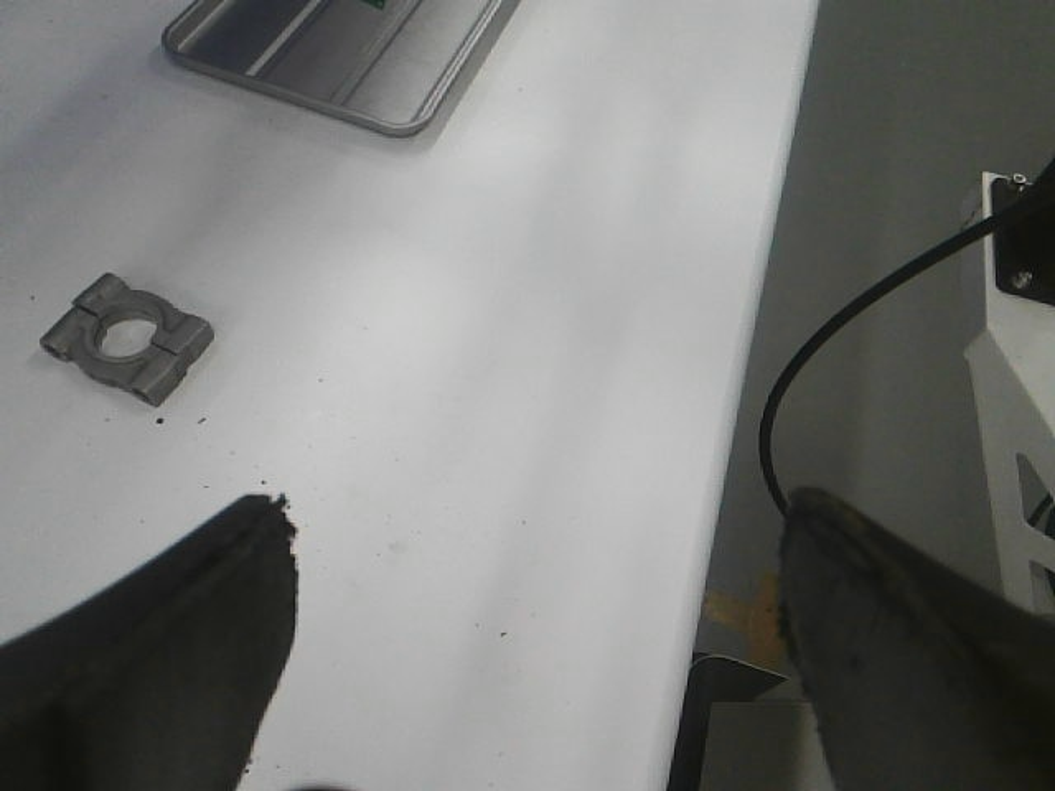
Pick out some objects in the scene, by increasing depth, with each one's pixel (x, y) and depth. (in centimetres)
1. gray metal clamp: [152, 374], 30.9 cm
2. metal tray: [384, 66], 43.7 cm

